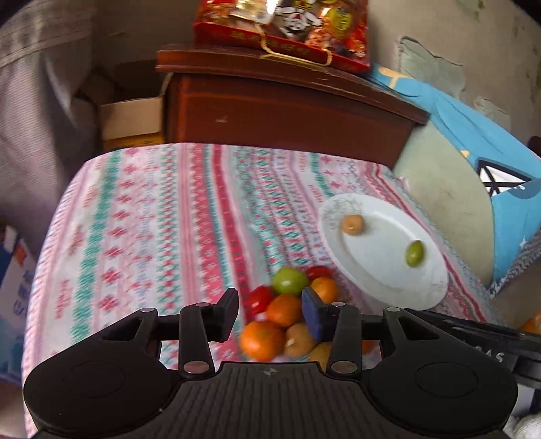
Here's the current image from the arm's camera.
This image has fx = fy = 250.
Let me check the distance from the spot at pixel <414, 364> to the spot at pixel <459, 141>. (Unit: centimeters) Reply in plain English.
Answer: About 46.9 centimeters.
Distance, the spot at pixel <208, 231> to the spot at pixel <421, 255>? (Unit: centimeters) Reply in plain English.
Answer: It comes to 27.5 centimeters.
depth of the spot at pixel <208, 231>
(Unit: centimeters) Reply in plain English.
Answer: Depth: 26.6 centimeters.
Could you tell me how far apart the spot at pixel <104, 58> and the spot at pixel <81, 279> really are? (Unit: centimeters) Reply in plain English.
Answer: roughly 64.6 centimeters
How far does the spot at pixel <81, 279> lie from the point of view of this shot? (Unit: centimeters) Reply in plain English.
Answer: 18.3 centimeters.
